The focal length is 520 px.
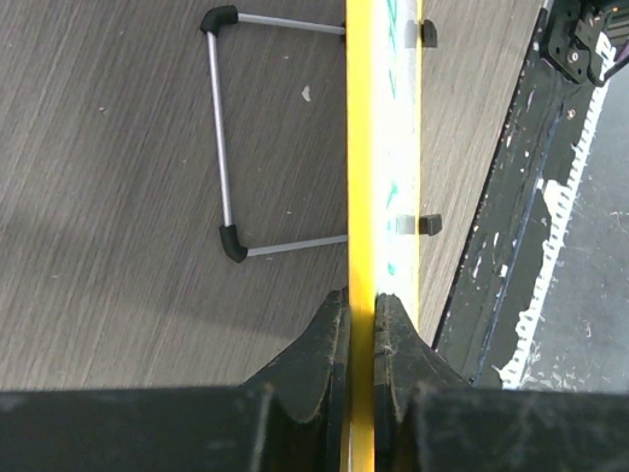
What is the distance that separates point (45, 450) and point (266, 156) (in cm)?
32.8

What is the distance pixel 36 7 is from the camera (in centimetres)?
28.4

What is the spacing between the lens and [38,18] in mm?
285

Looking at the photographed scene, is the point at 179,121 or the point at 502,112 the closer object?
the point at 179,121

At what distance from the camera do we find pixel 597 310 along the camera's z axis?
0.567 m

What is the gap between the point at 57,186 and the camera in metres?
0.297

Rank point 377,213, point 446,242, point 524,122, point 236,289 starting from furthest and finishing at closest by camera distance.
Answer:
point 524,122 → point 446,242 → point 236,289 → point 377,213

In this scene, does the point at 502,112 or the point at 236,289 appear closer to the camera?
the point at 236,289

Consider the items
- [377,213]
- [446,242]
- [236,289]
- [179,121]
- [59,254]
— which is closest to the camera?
[377,213]

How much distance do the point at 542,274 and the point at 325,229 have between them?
0.263 meters

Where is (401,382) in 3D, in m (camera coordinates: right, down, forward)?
(0.014, 0.023, 0.080)

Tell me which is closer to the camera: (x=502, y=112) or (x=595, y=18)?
(x=502, y=112)

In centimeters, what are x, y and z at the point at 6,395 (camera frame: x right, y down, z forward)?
(-2.0, 1.1, 3.7)

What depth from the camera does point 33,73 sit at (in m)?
0.287

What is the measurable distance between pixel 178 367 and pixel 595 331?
47.3 cm

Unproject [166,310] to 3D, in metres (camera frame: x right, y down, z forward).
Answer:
(-0.091, 0.046, 0.332)

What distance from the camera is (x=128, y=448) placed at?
33mm

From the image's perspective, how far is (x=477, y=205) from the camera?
46.0cm

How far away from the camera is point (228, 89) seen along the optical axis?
337 mm

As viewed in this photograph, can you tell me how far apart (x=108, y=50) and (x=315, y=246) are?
178 mm

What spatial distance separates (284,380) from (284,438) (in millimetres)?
41

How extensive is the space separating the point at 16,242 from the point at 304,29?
0.719 feet

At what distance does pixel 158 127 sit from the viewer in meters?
0.319
